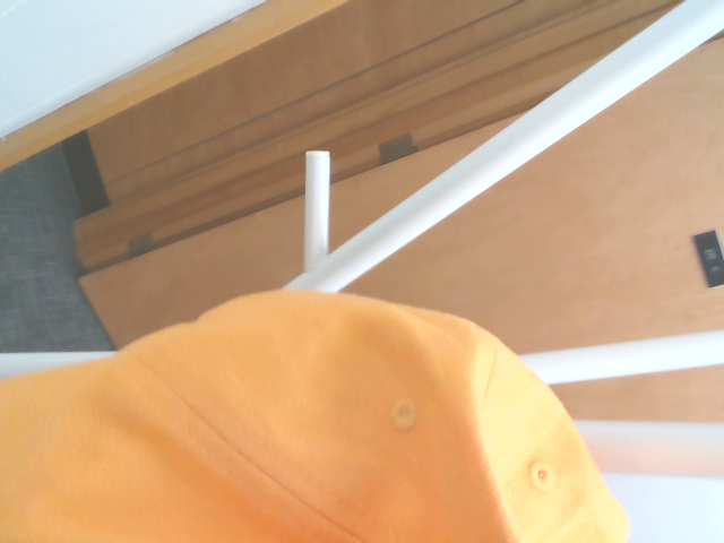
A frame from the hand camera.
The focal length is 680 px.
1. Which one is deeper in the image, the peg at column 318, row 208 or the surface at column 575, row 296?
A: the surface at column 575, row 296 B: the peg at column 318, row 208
A
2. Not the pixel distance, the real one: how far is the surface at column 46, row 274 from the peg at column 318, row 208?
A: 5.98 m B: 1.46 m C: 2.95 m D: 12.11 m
B
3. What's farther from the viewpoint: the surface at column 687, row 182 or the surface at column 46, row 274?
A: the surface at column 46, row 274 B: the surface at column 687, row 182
A
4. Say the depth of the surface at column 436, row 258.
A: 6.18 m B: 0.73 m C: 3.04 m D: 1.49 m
D
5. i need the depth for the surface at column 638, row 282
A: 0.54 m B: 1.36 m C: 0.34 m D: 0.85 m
B
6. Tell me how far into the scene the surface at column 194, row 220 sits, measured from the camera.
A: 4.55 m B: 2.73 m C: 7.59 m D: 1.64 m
D
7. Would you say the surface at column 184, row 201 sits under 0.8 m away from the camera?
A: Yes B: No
B
